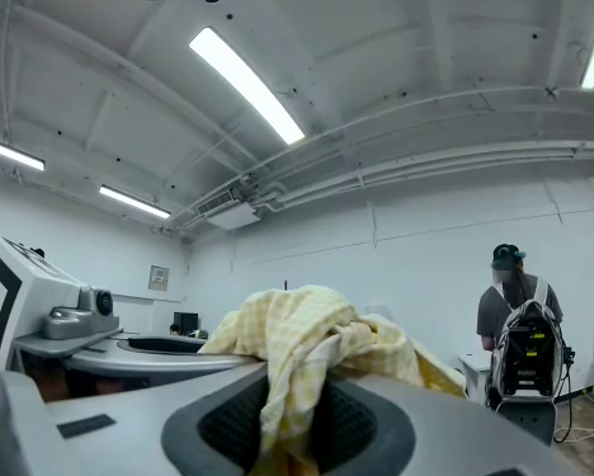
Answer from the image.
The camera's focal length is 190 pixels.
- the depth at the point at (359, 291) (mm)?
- 2186 mm.
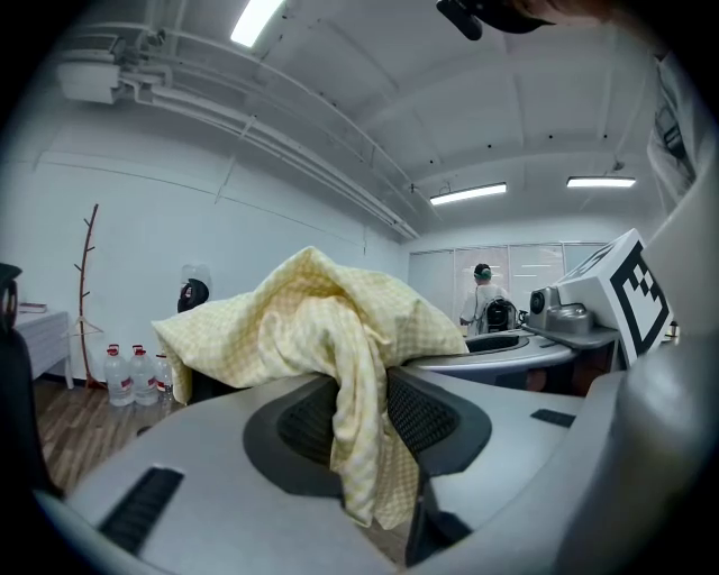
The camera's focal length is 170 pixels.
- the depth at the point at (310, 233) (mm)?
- 2342 mm.
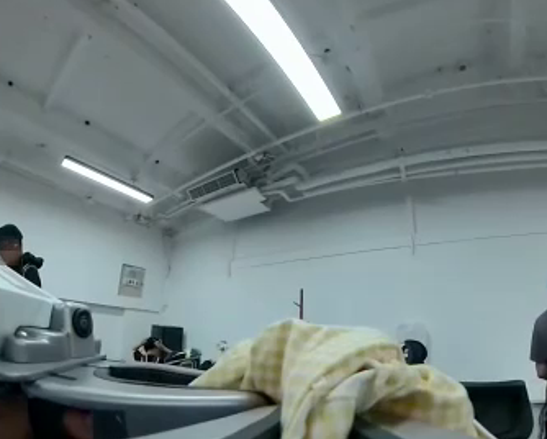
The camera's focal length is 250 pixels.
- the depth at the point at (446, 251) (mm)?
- 2025 mm.
